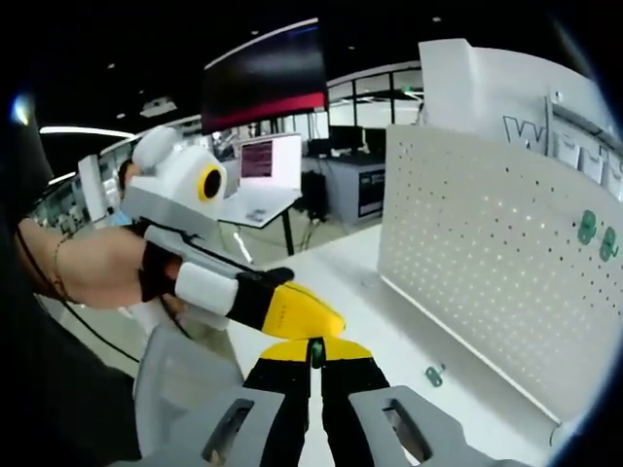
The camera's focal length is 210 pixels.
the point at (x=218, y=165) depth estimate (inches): 5.4
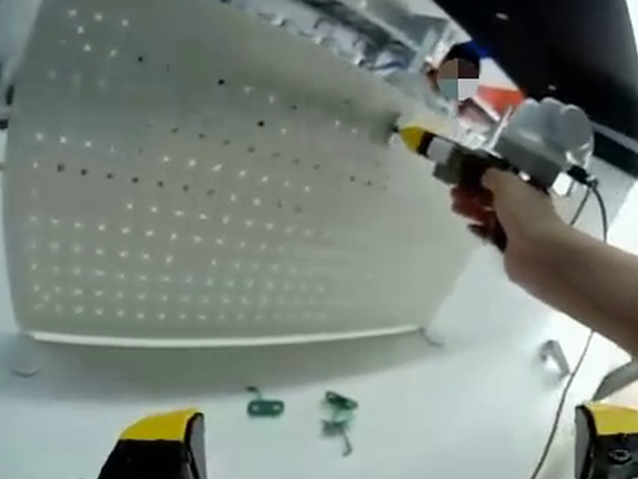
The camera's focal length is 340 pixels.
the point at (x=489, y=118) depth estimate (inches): 133.1
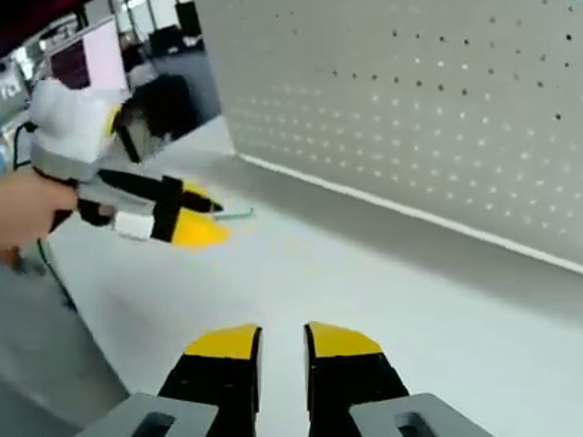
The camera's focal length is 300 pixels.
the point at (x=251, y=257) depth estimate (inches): 14.8
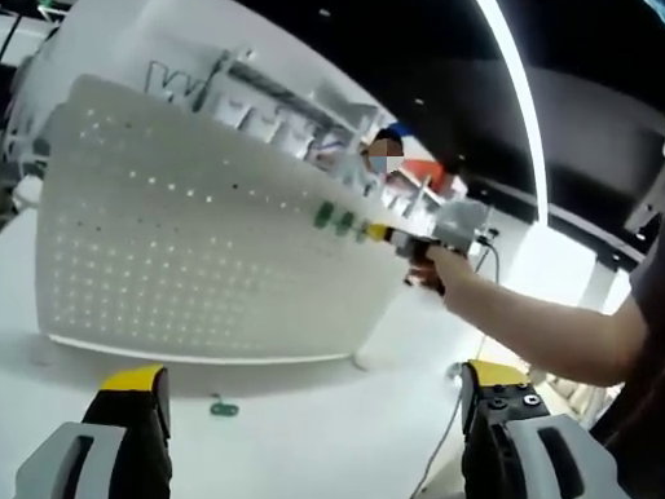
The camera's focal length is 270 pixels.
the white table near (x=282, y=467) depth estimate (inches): 11.5
